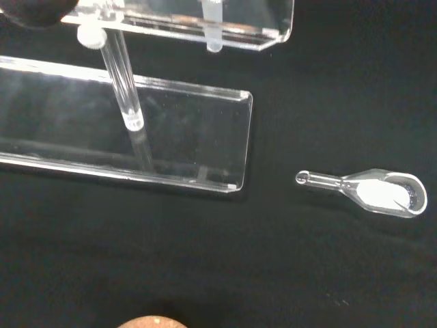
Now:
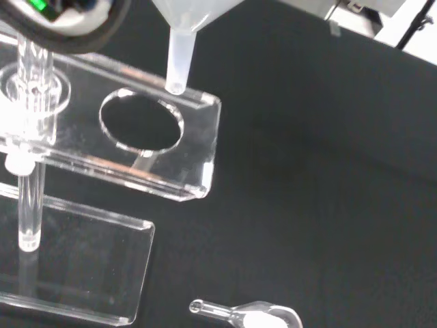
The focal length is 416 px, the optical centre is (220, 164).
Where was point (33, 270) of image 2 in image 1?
[143, 148]
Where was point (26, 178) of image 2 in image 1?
[110, 56]
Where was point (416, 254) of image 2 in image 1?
out of view
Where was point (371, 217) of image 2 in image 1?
out of view
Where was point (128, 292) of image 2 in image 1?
[233, 162]
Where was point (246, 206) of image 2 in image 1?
[355, 64]
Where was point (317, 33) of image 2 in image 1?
out of view
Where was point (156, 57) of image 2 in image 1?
out of view
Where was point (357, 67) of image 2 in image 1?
out of view
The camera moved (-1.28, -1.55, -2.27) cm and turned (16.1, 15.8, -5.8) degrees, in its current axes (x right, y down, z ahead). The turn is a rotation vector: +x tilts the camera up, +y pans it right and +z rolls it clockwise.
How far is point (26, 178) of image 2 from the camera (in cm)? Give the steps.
Match in image 1: (110, 56)
Lens distortion: small
Corrected for the turn = (110, 56) rotated by (-16.1, -15.8, 5.8) degrees = (-12, 153)
Disparity in x = -12 - 26 = -38 px
Pixels from centre = -12 - 220 = -232 px
Depth = (focal length * move right - pixels from centre * move ahead) / disparity = (416 * (-1.28) - (-232) * (-2.27)) / (-38) = (-532.48 - 526.64) / (-38) = -1059.12 / (-38) = 27.9 cm
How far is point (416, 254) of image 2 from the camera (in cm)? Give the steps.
Match in image 1: out of view, so can't triangulate
Depth by eye: about 51.1 cm
